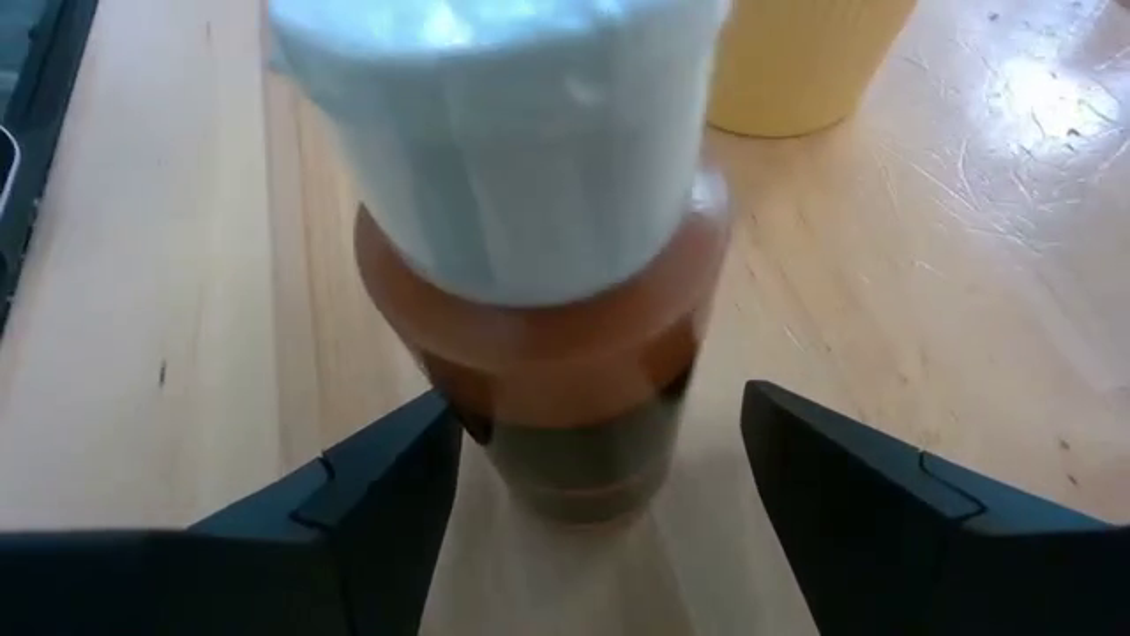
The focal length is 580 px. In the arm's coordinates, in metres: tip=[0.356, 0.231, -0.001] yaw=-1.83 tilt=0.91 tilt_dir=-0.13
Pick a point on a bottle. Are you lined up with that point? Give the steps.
Bottle: pixel (528, 281)
Spot straight below the gripper: (622, 430)
Gap right in the image ≈ -0.002 m
Gap up in the image ≈ -0.014 m, ignoring height (the point only appears above the landing spot because of the viewpoint)
Image right, in the arm's axes = (cos(yaw), sin(yaw)) = (cos(-1.83), sin(-1.83)) = (-0.256, -0.967)
Image up, in the arm's axes = (-sin(yaw), cos(yaw)) = (0.967, -0.256)
Move = gap right * image right + gap up * image up = -0.002 * (-0.256, -0.967) + (-0.014) * (0.967, -0.256) = (-0.013, 0.006) m
Target = tip + move = (0.356, 0.231) + (-0.013, 0.006) = (0.343, 0.237) m
Distance to move = sqrt((-0.013)^2 + 0.006^2) = 0.014 m
Lined up (within 0.02 m)? 0.014 < 0.02, so yes
